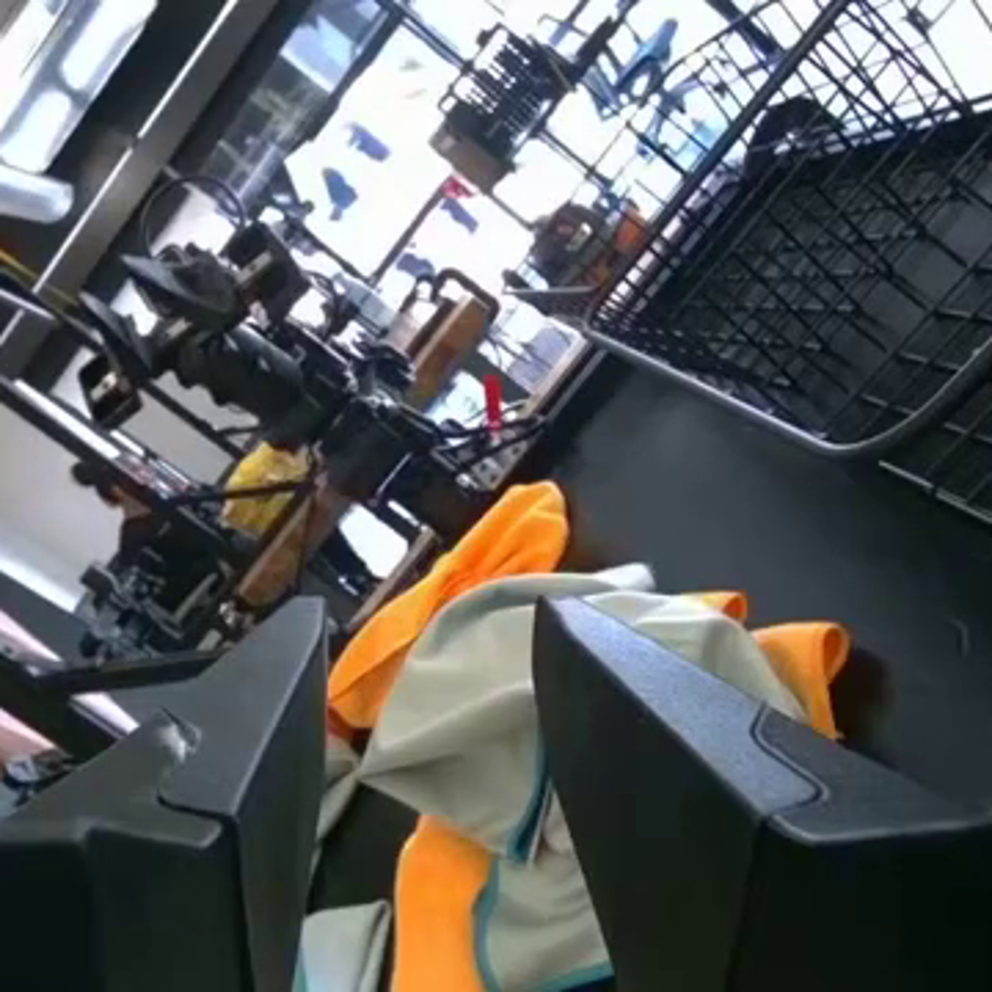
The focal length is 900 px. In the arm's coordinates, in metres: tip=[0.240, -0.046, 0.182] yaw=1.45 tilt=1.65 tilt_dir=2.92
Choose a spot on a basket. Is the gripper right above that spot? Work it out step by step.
Basket: at (938, 276)
Going straight down, the gripper lands: right of the picture
Gap right in the picture: about 0.204 m, after correcting for the viewing angle (in raw pixels, the point is left of the landing spot)
Gap up in the picture: about 0.345 m
Picture right, in the arm's axes = (cos(yaw), sin(yaw)) = (cos(1.45), sin(1.45)) = (0.121, 0.993)
Picture up, in the arm's axes = (-sin(yaw), cos(yaw)) = (-0.993, 0.121)
Move = gap right * picture right + gap up * picture up = 0.204 * (0.121, 0.993) + 0.345 * (-0.993, 0.121) = (-0.318, 0.244) m
Target = tip + move = (0.240, -0.046) + (-0.318, 0.244) = (-0.078, 0.198) m
Distance to move = sqrt((-0.318)^2 + 0.244^2) = 0.401 m
Lined up (within 0.02 m)? 0.401 >= 0.02, so no
